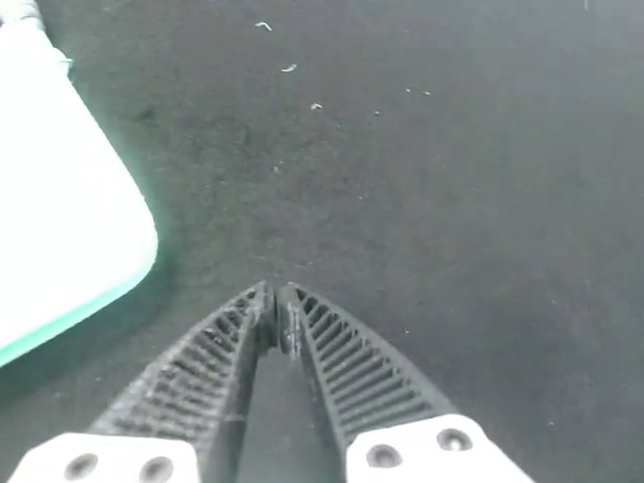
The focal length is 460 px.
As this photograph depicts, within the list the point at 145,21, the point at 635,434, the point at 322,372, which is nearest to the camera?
the point at 322,372

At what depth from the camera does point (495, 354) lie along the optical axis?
18.8 centimetres

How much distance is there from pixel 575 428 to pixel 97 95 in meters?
0.26

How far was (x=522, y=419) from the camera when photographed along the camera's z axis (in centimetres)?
17.7

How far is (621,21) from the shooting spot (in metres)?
0.31

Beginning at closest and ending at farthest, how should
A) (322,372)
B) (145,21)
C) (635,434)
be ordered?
(322,372) < (635,434) < (145,21)

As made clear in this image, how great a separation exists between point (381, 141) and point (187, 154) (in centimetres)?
9.6

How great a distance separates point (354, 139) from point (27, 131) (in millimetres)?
150

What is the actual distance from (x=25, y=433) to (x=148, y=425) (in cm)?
10.2

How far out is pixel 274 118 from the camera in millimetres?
231

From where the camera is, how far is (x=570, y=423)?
0.18 metres

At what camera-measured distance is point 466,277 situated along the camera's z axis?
20.3 cm

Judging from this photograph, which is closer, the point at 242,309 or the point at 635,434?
the point at 242,309

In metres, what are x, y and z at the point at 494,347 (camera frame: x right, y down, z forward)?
(0.073, 0.047, 0.189)

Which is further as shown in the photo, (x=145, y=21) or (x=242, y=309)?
(x=145, y=21)

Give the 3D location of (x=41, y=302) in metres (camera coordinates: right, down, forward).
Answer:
(-0.101, 0.025, 0.169)

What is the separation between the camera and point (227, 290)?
0.19 metres

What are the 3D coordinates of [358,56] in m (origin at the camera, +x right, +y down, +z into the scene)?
(0.024, -0.100, 0.259)

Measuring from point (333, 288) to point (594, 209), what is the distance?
0.14 m

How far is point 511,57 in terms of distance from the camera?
0.906 ft

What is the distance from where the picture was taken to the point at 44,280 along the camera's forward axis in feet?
0.57

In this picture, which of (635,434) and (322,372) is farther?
(635,434)

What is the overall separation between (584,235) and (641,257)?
29 millimetres
